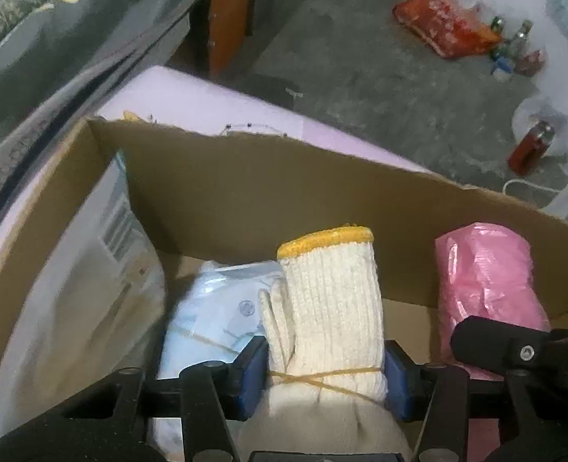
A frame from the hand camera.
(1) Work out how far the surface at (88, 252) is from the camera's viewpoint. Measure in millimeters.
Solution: The camera is separated from the surface at (88, 252) by 129 millimeters.
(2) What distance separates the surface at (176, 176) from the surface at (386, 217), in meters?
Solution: The surface at (176, 176) and the surface at (386, 217) sit about 0.098 meters from each other.
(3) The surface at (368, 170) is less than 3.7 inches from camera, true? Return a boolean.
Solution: False
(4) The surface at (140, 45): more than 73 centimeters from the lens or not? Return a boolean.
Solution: False
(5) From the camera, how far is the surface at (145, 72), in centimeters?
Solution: From where the picture was taken, the surface at (145, 72) is about 34.3 centimeters away.
